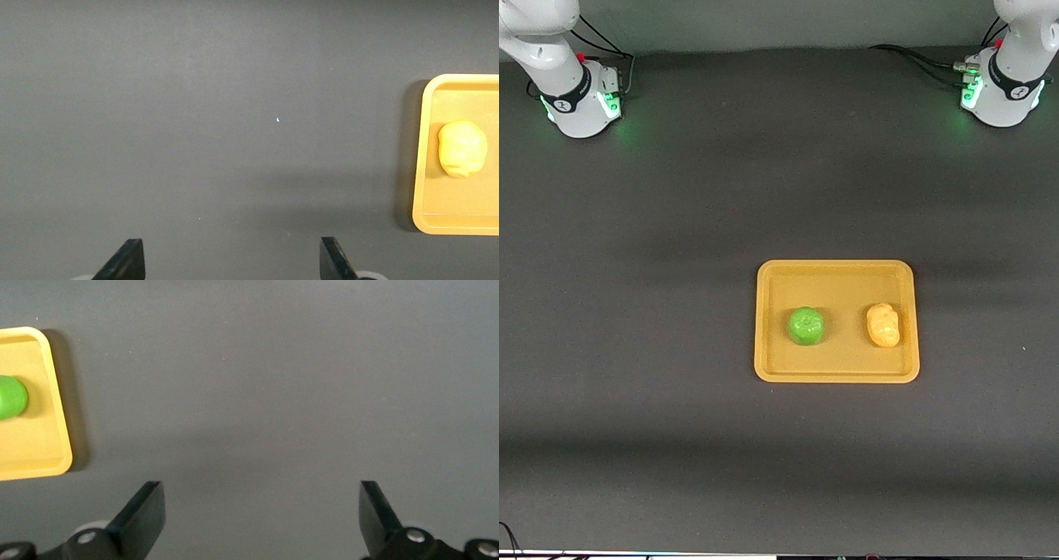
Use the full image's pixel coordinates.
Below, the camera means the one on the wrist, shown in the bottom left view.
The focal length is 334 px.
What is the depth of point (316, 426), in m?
0.594
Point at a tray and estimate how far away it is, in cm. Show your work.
Pixel: (54, 391)
Endpoints: (36, 329), (36, 478)
Apparent size = 478 − 329 = 149 px
Physical size ≈ 26.4 cm
Distance = focal length × physical size ÷ apparent size = 334 × 26.4 ÷ 149 = 59.2 cm
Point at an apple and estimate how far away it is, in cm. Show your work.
Pixel: (10, 397)
Endpoints: (14, 377), (14, 417)
Apparent size = 417 − 377 = 40 px
Physical size ≈ 6.8 cm
Distance = focal length × physical size ÷ apparent size = 334 × 6.8 ÷ 40 = 56.8 cm
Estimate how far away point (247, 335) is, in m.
0.572
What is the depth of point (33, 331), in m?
0.556
